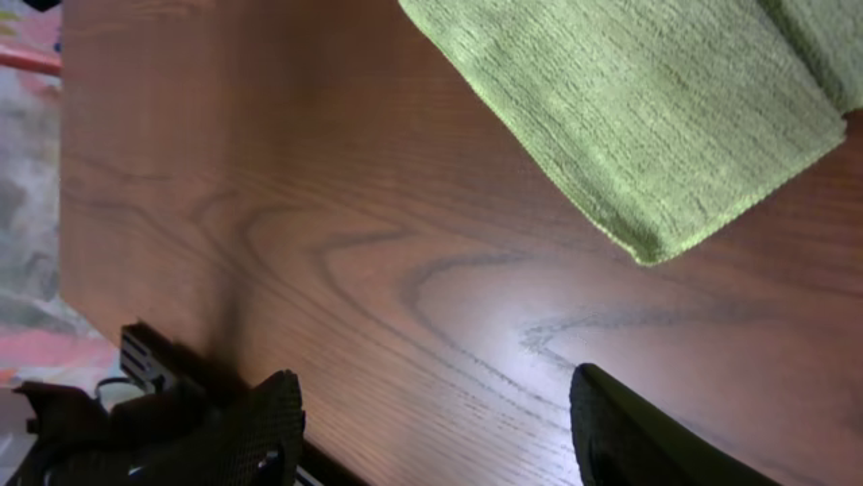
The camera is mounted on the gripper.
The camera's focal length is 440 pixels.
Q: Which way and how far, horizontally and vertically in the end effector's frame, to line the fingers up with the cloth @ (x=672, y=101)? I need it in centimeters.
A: Go 10.2 centimeters right and 4.8 centimeters up.
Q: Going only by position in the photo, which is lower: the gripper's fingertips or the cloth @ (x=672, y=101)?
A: In the photo, the gripper's fingertips appear lower than the cloth @ (x=672, y=101).
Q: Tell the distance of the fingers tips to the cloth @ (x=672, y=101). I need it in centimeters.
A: I estimate 16.5 centimeters.
